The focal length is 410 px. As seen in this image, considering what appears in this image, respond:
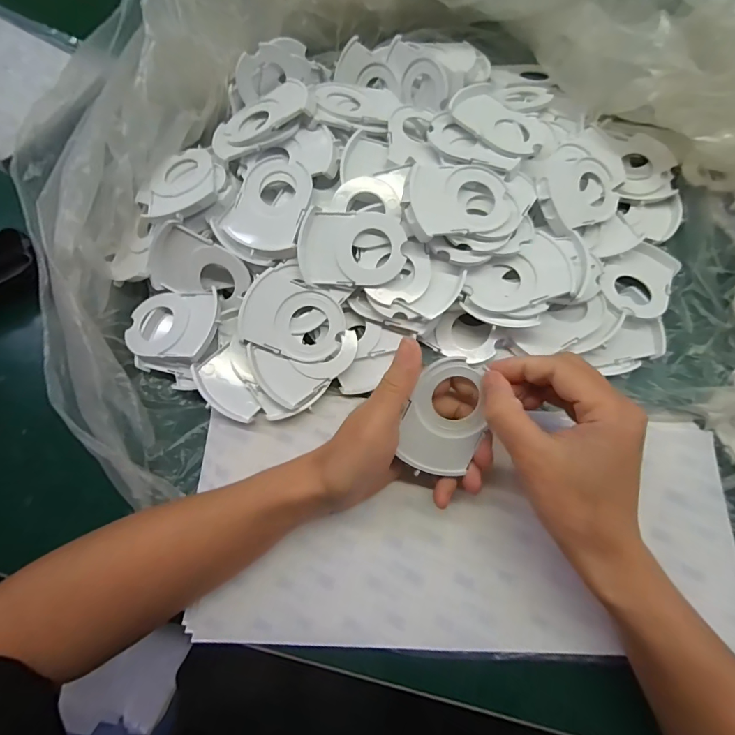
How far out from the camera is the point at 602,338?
297 mm

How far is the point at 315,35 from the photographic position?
1.243 feet

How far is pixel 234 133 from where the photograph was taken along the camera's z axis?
1.090 ft

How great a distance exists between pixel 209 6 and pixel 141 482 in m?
0.360

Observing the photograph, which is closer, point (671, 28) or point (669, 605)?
point (669, 605)

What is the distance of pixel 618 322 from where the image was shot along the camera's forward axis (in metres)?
0.299

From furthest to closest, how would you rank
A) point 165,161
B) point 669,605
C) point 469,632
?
point 165,161 → point 469,632 → point 669,605

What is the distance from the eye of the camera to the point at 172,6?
29.2 centimetres

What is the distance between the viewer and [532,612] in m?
0.269

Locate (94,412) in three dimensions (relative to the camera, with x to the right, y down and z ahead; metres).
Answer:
(-0.194, 0.031, 0.300)

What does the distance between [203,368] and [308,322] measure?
85 mm

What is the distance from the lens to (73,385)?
300mm

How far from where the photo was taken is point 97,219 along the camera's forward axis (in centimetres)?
31.3

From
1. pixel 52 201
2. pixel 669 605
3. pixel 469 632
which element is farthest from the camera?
pixel 52 201

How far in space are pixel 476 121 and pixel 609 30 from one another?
114 millimetres

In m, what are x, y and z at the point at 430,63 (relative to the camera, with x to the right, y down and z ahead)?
(0.053, -0.256, 0.327)

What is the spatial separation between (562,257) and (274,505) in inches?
10.18

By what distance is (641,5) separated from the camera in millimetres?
290

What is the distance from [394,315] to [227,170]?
182 mm

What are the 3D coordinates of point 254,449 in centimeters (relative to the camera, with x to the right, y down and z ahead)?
(-8.4, 6.0, 31.3)

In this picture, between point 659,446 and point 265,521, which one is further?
point 659,446

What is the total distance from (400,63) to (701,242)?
29.8 cm
